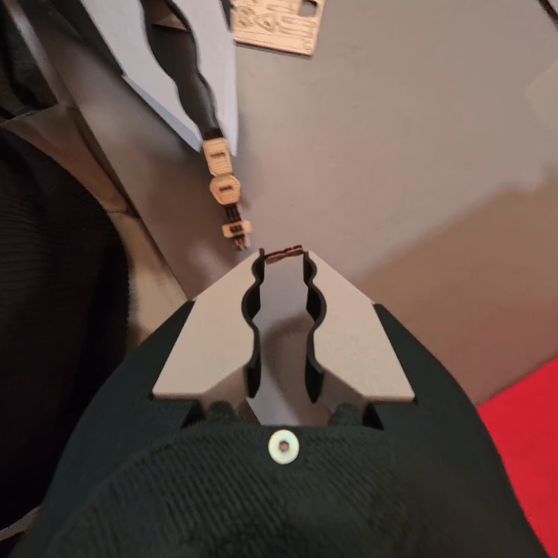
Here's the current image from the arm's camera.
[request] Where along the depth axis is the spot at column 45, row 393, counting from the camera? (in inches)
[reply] 8 in
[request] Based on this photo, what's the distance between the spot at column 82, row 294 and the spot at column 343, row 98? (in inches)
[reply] 11 in
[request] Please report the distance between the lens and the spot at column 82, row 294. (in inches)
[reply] 9 in
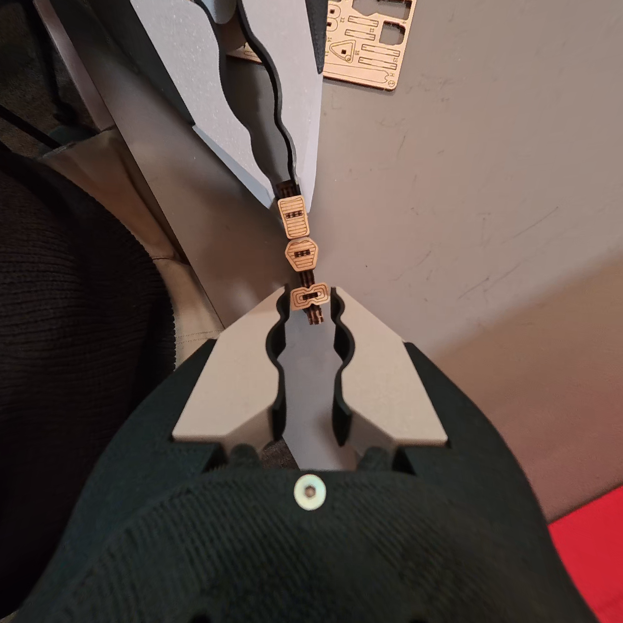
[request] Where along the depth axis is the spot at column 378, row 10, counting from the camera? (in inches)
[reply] 8 in
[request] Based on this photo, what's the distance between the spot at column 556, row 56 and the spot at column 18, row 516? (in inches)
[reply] 18 in
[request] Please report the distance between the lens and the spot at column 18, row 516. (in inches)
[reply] 6 in
